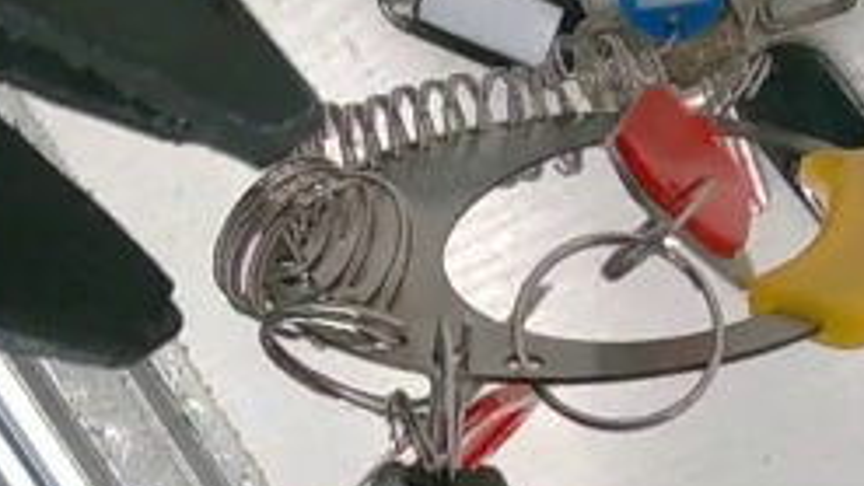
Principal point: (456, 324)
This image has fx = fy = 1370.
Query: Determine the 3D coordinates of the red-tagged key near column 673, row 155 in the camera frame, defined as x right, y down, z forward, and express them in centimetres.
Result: (2.7, -2.1, 17.1)
